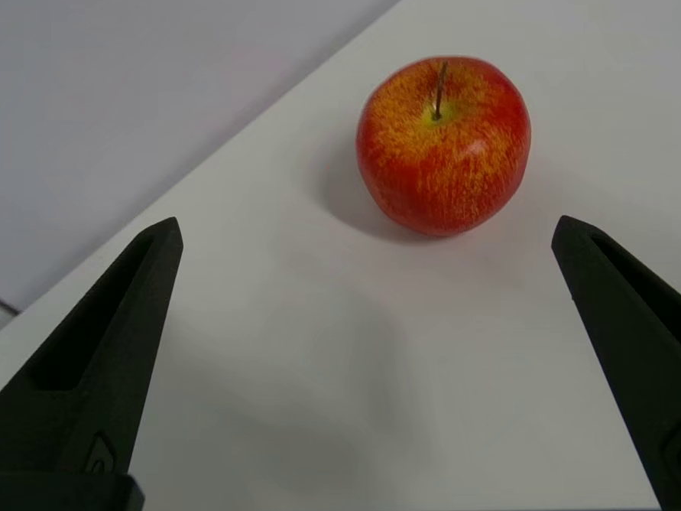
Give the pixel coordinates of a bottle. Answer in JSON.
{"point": null}
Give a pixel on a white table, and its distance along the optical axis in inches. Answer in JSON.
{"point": [314, 402], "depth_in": 8.7}
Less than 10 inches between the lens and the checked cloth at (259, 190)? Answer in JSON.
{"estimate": null}
